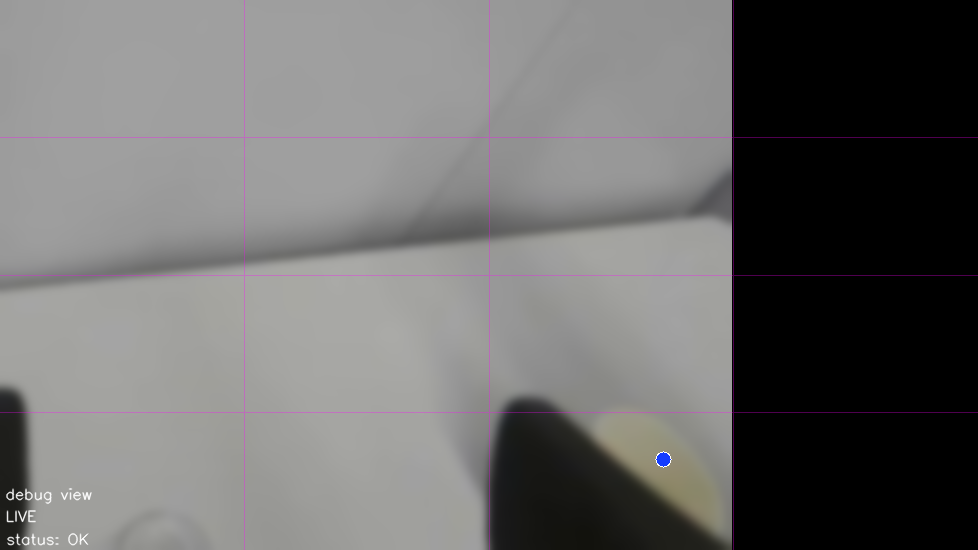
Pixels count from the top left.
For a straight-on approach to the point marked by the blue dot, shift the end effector 22 cm right and 24 cm down.
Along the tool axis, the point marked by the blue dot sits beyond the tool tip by 31 cm.
